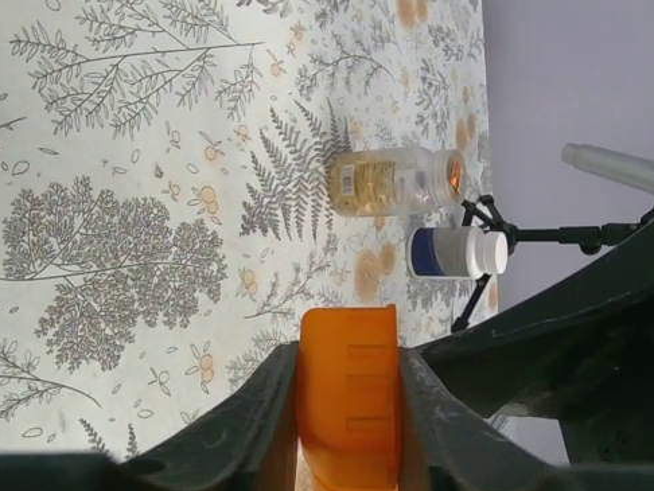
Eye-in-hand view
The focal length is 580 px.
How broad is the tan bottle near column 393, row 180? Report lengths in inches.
about 1.9 inches
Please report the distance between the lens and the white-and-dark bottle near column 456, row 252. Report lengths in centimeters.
about 53.7 centimeters
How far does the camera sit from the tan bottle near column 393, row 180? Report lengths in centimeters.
about 41.6 centimeters
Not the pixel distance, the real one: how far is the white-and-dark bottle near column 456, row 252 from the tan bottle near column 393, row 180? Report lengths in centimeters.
about 14.5 centimeters
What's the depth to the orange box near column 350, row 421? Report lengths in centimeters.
about 12.5 centimeters
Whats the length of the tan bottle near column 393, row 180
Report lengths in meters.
about 0.102 meters
